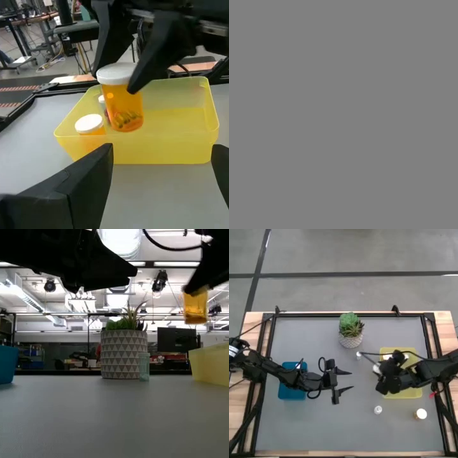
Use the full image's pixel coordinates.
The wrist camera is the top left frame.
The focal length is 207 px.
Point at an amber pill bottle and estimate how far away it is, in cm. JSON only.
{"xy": [122, 105], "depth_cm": 20.3}
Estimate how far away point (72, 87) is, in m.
0.62
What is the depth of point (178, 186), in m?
0.28
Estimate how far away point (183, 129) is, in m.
0.38
